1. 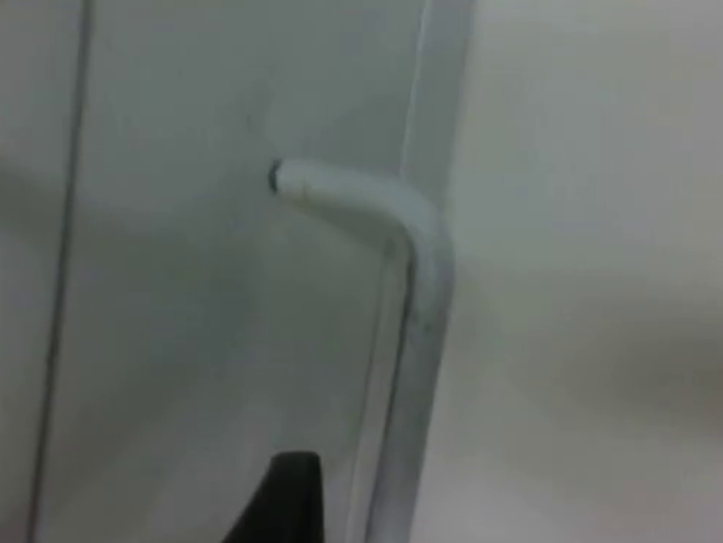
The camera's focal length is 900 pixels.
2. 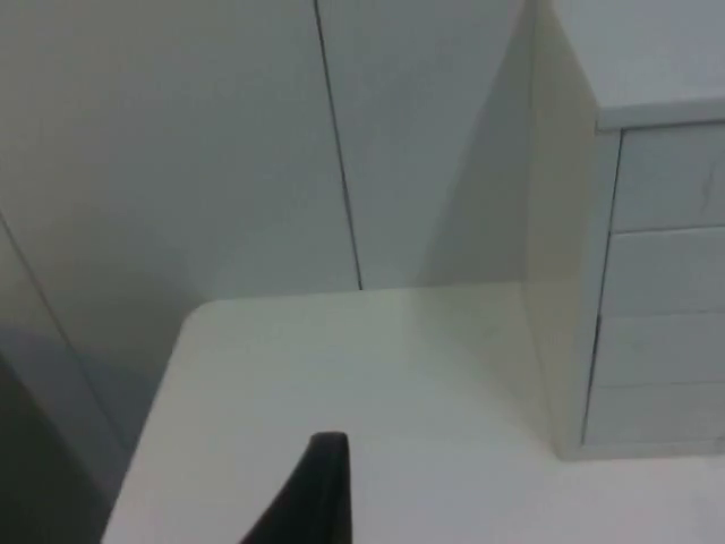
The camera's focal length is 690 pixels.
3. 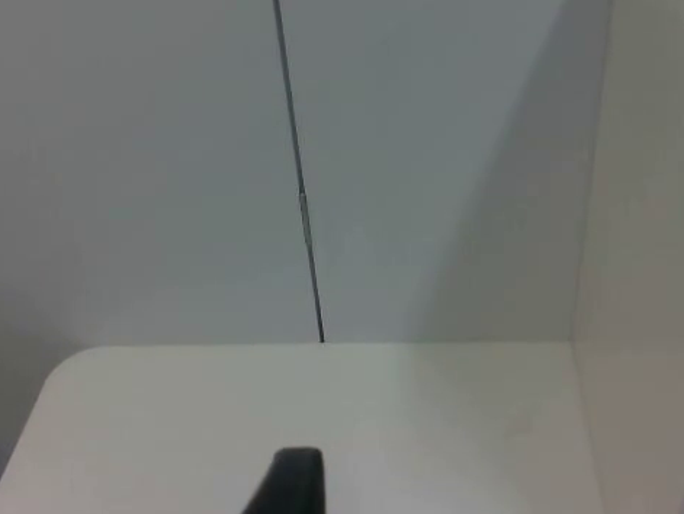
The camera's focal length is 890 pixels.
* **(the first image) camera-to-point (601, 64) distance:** 16.7 centimeters
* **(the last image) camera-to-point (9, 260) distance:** 67.4 centimeters
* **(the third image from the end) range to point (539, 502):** 17.4 centimeters
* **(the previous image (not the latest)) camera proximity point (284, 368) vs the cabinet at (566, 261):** the cabinet at (566, 261)
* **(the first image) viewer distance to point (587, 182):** 16.9 centimeters
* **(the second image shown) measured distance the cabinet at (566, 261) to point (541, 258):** 12.1 centimeters
